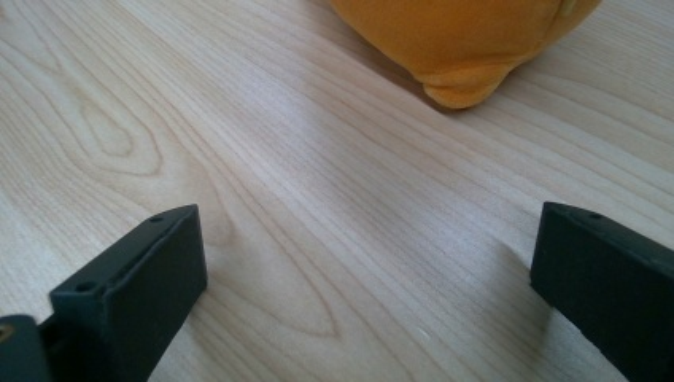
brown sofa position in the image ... not found
